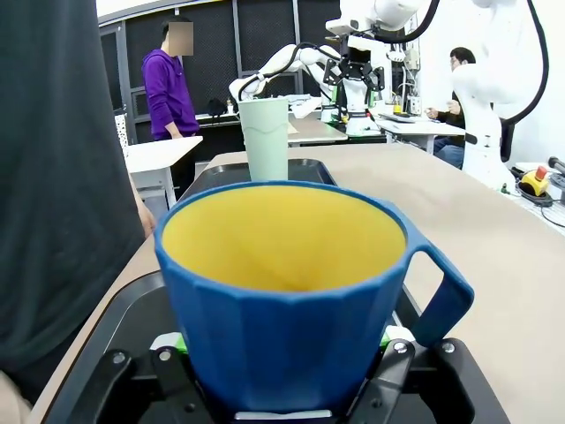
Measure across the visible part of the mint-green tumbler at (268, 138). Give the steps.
Actual size ≈ 7.3 cm
Endpoints: (245, 140), (287, 138)
Size in pixels = sqrt((287 - 245)^2 + (140 - 138)^2) = 42 px
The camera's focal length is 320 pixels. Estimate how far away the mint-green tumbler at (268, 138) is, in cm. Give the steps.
Distance from the camera = focal length * actual size / size in pixels = 320 * 7.3 / 42 = 55.6 cm
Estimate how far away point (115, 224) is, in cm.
38.3
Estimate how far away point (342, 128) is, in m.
2.052
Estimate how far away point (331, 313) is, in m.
0.063
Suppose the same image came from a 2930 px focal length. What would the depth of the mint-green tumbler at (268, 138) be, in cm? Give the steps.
Distance from the camera = focal length * actual size / size in pixels = 2930 * 7.3 / 42 = 509.3 cm
